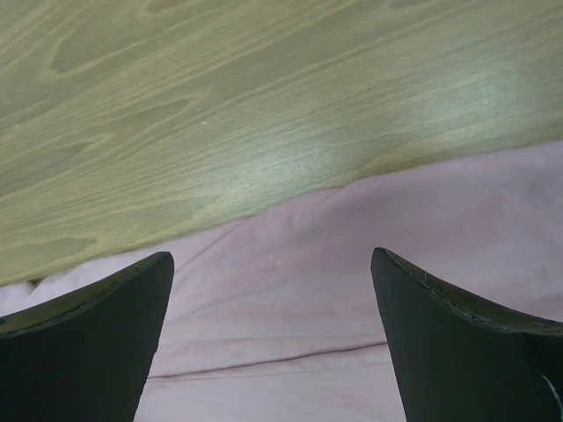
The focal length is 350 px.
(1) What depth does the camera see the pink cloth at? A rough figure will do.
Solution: About 26 centimetres
